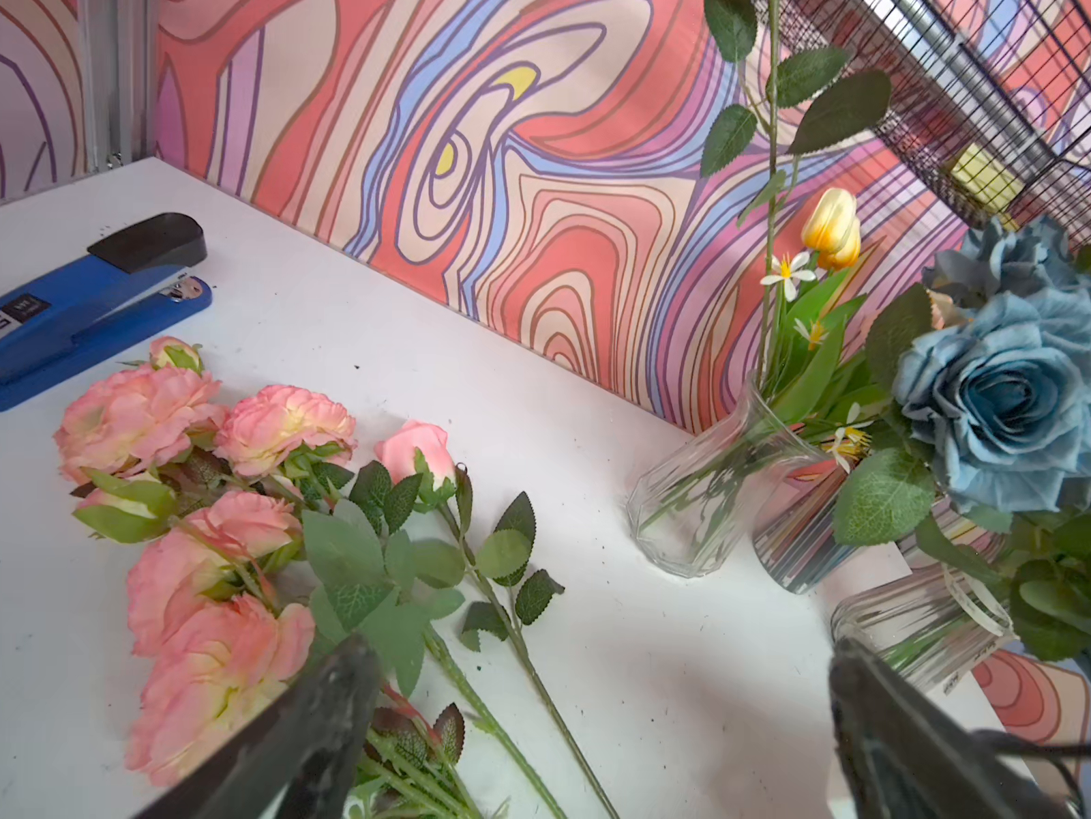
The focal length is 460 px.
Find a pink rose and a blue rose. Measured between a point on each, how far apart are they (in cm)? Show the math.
Pink rose: pixel (230, 661), depth ~ 18.4 cm
Blue rose: pixel (1007, 388), depth ~ 19.4 cm
Offset in the image plane ~ 33.8 cm
Depth offset = 19.4 - 18.4 = 1.0 cm
Straight-line distance = sqrt(offset in the image plane**2 + depth offset**2) = sqrt(33.8**2 + 1.0**2) = 33.8 cm
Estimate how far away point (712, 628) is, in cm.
42.2
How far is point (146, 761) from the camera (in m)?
0.170
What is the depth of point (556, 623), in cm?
33.9
